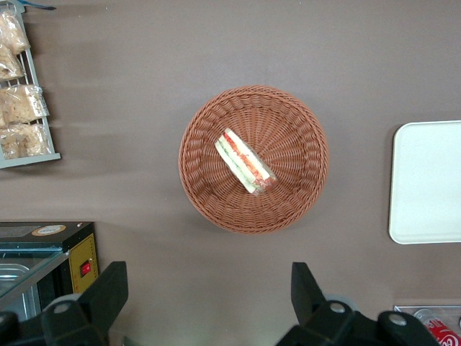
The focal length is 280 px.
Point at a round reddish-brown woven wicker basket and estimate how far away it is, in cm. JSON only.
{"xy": [215, 194], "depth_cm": 60.4}
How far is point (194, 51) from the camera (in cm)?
56.7
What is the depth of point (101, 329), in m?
0.118
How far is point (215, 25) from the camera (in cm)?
55.7
